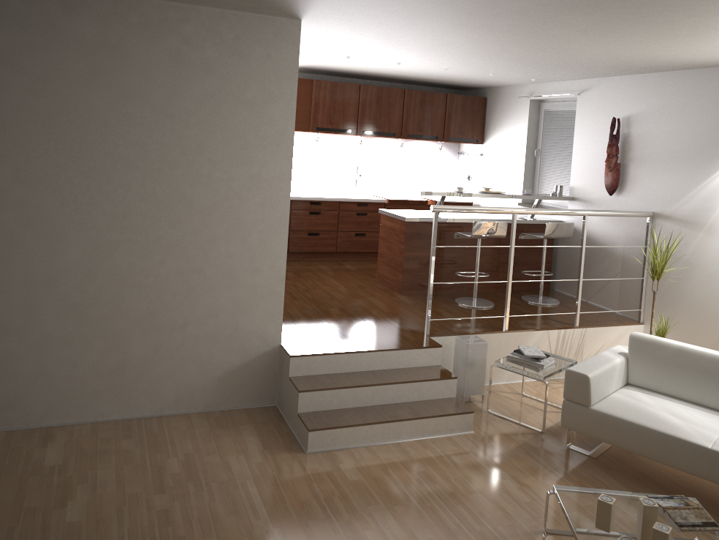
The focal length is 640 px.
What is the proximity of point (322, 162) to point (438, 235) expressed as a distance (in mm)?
2458

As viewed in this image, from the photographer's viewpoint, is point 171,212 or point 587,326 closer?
point 171,212

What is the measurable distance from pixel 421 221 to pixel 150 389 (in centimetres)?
310

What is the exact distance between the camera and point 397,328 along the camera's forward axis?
5404mm

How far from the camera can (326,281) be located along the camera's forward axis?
695 centimetres

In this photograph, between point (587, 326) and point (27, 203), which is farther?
point (587, 326)

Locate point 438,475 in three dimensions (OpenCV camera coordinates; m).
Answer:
(0.48, 1.22, 4.07)

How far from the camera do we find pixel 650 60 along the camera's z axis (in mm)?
5087

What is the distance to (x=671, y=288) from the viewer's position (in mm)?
5807

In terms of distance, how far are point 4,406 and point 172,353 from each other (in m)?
1.04

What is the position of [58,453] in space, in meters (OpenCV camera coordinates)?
(-1.79, 1.07, 4.03)

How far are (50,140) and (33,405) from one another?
1690 millimetres

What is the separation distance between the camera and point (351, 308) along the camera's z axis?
593cm

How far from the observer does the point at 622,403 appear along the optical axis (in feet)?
14.1

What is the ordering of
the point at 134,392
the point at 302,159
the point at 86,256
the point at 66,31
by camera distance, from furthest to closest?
the point at 302,159, the point at 134,392, the point at 86,256, the point at 66,31

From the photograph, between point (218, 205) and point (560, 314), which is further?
point (560, 314)

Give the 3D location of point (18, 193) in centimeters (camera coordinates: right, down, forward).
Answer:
(-212, -47, 396)

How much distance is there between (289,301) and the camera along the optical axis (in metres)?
6.01

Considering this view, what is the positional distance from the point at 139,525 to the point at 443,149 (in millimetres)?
6724

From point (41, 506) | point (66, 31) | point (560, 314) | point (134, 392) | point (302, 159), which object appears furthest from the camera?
point (302, 159)

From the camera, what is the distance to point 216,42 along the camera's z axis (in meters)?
4.18

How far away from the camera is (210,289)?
4.54 m

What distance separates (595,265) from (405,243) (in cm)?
201
